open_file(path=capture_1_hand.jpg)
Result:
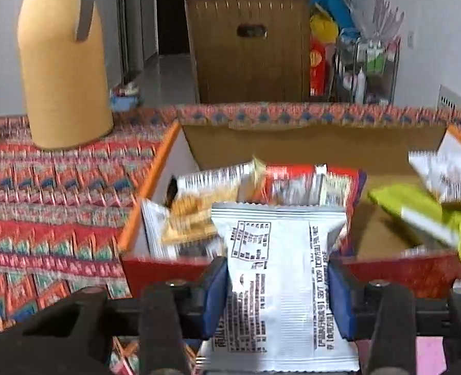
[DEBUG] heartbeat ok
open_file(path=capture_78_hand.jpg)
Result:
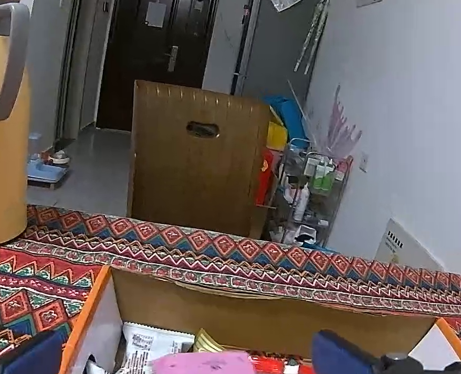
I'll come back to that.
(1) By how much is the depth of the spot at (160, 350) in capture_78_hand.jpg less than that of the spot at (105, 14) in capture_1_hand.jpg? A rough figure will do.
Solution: 2558 millimeters
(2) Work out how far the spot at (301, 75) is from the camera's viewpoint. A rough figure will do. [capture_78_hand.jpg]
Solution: 2933 millimeters
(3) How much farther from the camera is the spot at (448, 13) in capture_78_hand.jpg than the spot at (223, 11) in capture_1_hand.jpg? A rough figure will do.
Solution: 174 millimeters
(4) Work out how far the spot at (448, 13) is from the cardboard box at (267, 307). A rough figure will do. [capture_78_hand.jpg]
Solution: 1489 millimeters
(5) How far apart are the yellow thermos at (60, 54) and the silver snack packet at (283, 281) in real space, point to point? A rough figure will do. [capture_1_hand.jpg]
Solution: 481 millimeters
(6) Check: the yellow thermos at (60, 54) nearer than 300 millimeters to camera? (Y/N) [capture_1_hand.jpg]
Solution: N
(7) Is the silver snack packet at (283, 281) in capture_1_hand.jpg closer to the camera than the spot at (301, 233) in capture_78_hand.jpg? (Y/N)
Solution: Y
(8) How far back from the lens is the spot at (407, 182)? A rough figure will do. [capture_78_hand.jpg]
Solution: 1469 millimeters
